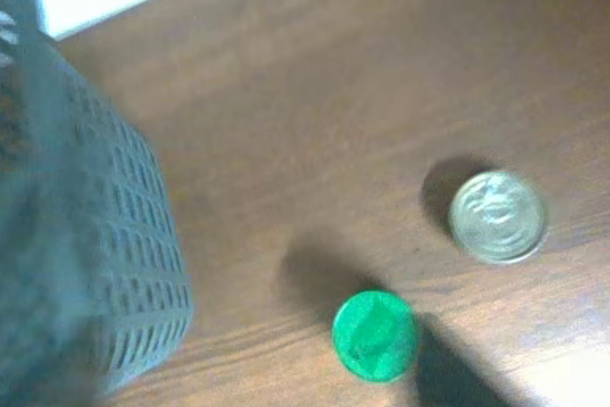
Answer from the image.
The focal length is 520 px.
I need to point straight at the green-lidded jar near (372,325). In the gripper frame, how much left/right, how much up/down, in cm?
Shift 8.2cm right and 20.8cm down.

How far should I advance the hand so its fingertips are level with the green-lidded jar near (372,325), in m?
0.226m from the fingertips.

